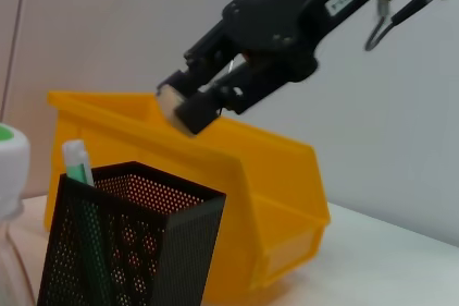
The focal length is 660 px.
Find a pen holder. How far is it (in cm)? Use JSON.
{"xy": [132, 239], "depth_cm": 36.6}
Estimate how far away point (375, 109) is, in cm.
88.3
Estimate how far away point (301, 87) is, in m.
0.913
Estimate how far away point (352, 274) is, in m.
0.660
